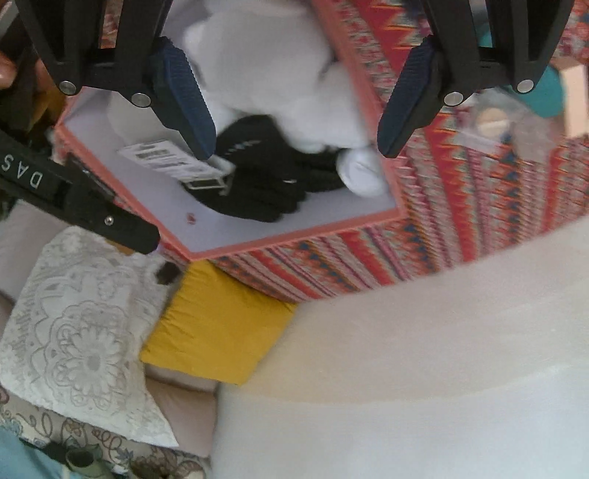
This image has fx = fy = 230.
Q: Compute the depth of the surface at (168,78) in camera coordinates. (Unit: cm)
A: 5.1 centimeters
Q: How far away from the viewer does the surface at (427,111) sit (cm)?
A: 6.2 centimeters
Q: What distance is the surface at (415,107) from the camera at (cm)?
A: 6.1 centimeters
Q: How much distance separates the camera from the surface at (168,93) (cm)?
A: 5.5 centimeters
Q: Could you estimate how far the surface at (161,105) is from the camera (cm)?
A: 6.0 centimeters
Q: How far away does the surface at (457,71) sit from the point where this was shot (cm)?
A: 4.1 centimeters
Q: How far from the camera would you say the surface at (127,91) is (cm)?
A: 5.0 centimeters
